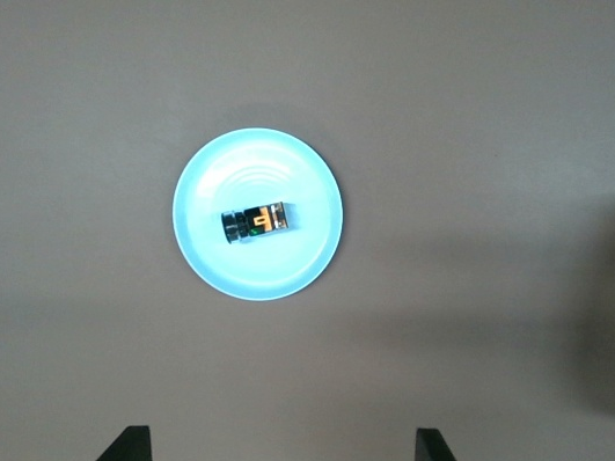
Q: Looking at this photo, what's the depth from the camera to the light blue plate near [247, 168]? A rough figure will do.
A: Approx. 19 inches.
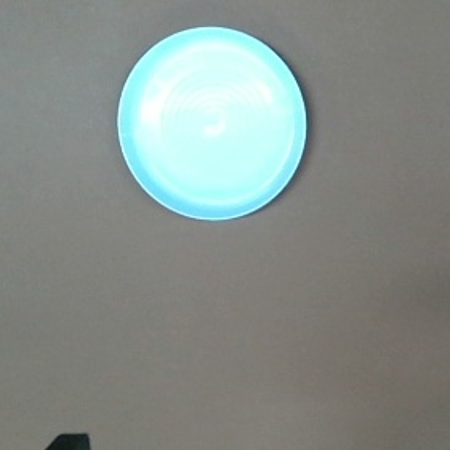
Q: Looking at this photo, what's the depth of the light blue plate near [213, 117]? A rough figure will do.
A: Approx. 24 inches.
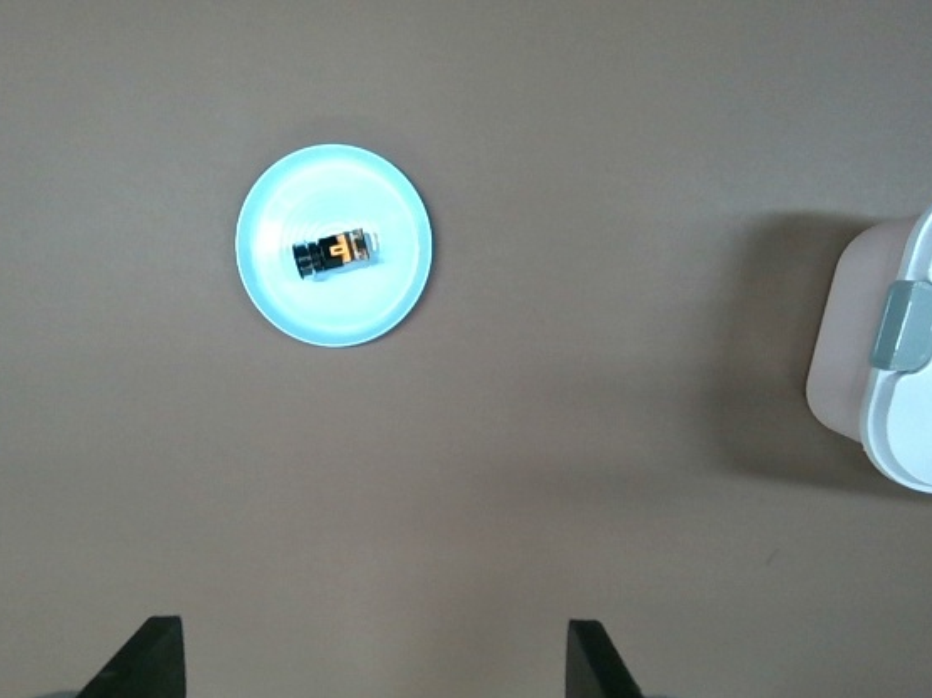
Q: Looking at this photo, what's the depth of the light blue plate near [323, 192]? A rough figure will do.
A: Approx. 24 inches.
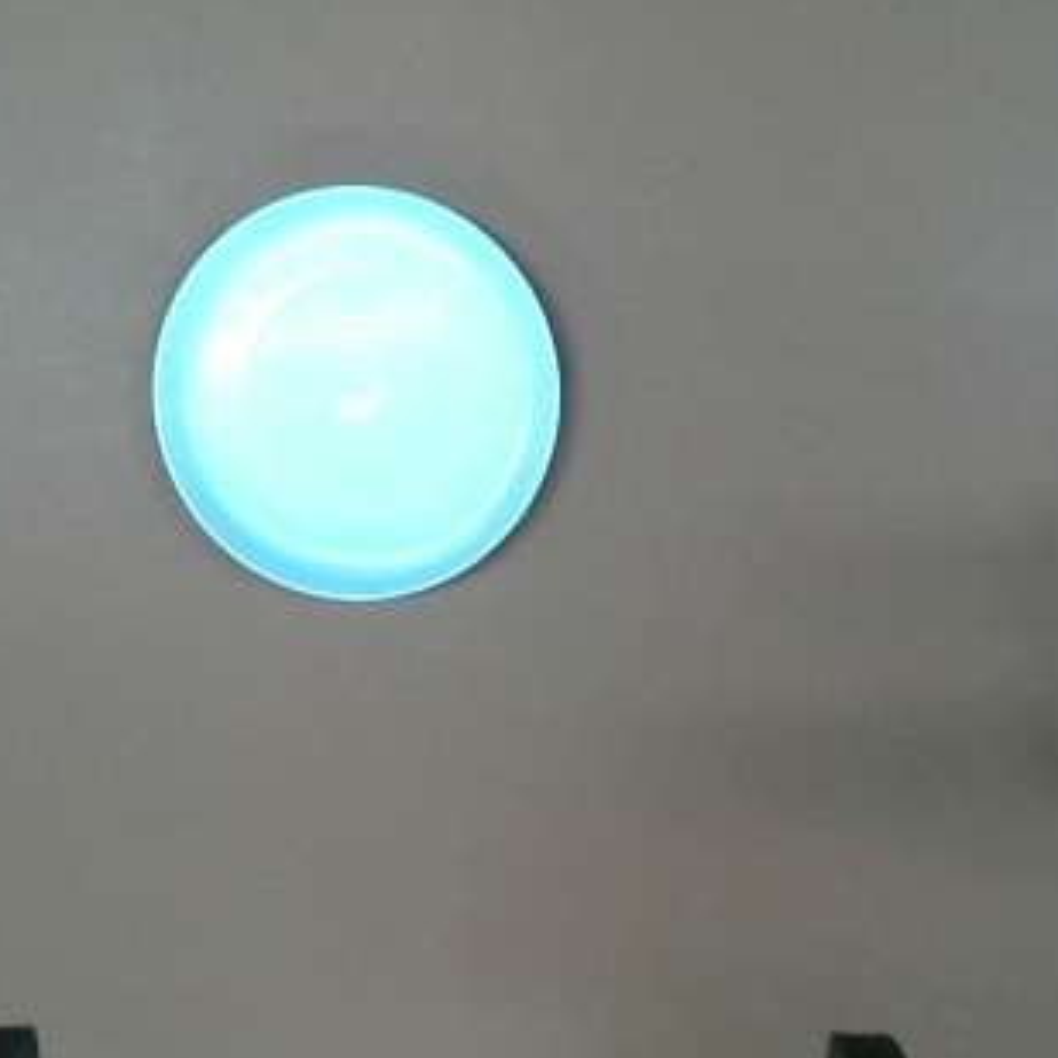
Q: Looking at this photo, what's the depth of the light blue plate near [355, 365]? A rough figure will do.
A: Approx. 24 inches.
